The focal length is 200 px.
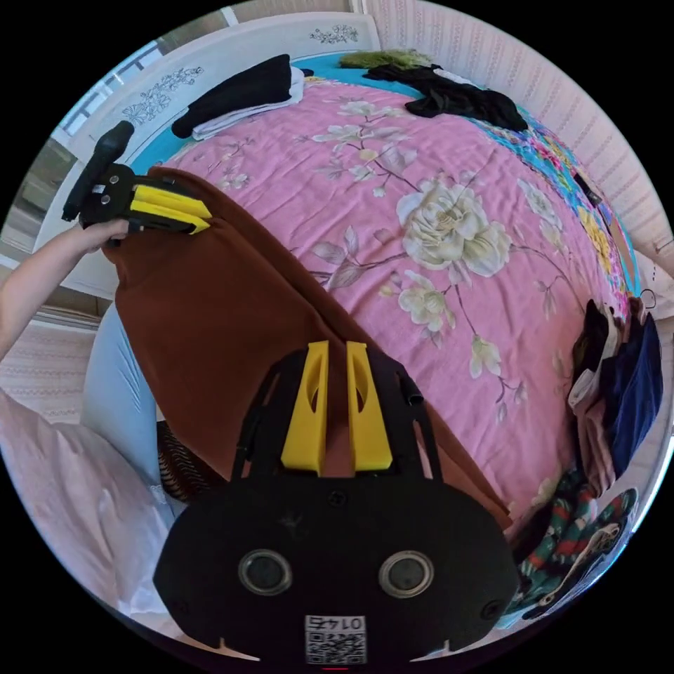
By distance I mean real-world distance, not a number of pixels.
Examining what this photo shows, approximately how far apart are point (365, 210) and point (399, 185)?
7.3 centimetres

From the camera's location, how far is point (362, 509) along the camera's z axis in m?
0.041

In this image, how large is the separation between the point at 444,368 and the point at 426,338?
0.117 ft

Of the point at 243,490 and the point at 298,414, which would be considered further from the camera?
the point at 298,414

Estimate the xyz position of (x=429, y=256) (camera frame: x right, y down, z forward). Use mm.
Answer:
(102, -99, 196)

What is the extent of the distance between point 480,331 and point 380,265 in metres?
0.132

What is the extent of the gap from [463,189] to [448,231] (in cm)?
9.6

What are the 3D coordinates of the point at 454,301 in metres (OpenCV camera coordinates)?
(0.124, -0.046, 0.188)

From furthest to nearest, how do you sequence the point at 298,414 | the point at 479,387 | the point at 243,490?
the point at 479,387 > the point at 298,414 > the point at 243,490

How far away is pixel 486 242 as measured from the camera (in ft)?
0.624

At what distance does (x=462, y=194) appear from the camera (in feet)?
0.646

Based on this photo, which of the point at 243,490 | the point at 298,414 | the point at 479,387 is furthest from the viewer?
the point at 479,387

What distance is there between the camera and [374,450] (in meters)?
0.063

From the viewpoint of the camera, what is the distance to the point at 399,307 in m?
0.190

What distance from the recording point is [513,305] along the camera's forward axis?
18.3cm

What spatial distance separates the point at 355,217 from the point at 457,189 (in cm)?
16.4

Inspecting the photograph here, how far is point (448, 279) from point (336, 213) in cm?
15.1

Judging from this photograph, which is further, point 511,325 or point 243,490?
point 511,325

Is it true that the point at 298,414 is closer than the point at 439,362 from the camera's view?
Yes

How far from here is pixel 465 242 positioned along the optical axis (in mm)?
193

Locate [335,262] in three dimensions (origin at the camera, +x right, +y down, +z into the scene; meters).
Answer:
(-0.004, -0.088, 0.201)

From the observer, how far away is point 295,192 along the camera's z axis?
21.1cm

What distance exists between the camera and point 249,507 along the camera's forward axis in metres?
0.040
